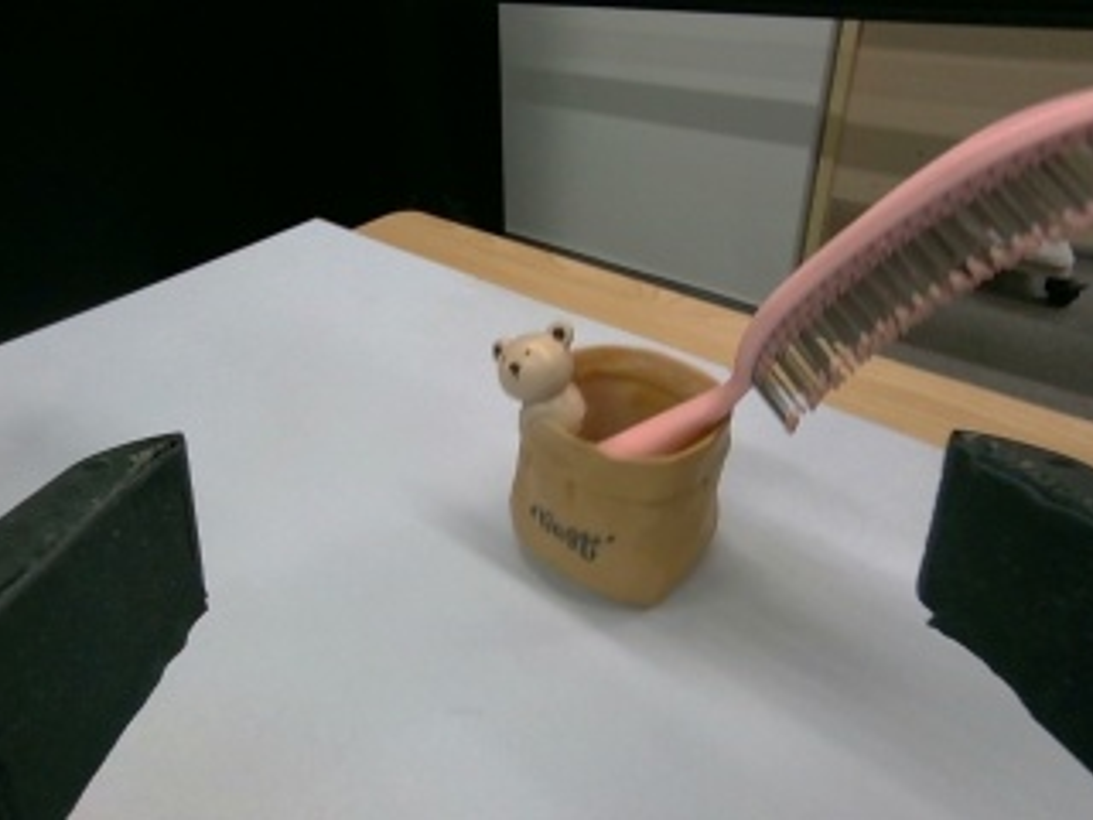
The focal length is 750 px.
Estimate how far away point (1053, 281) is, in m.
1.624
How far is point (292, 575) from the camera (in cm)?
31.9
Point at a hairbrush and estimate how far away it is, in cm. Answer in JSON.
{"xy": [1087, 155], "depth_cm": 16.6}
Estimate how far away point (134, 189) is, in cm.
124.0
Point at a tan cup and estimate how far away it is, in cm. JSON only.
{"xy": [616, 521], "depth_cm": 26.3}
